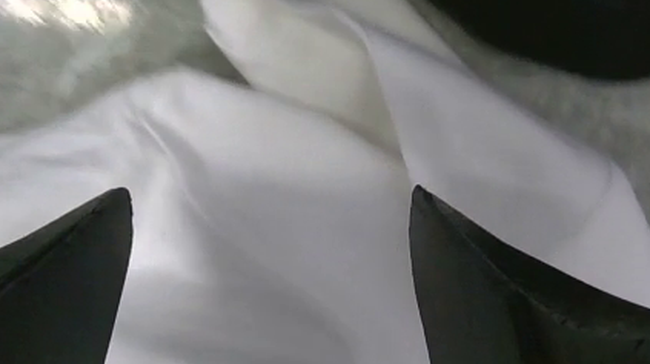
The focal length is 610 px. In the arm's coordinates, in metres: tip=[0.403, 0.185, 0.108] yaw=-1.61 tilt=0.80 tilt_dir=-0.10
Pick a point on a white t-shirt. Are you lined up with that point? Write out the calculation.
White t-shirt: pixel (292, 105)
Spot straight below the gripper: (264, 169)
Offset right in the picture ≈ 0.010 m
Offset up in the picture ≈ 0.022 m
Picture right, in the arm's axes = (cos(yaw), sin(yaw)) = (cos(-1.61), sin(-1.61)) = (-0.039, -0.999)
Picture up, in the arm's axes = (-sin(yaw), cos(yaw)) = (0.999, -0.039)
Move = offset right × picture right + offset up × picture up = 0.010 × (-0.039, -0.999) + 0.022 × (0.999, -0.039) = (0.022, -0.011) m
Target = tip + move = (0.403, 0.185) + (0.022, -0.011) = (0.425, 0.174) m
Distance to move = √(0.022² + (-0.011)²) = 0.025 m
Lined up (within 0.02 m)? 0.025 ≥ 0.02, so no
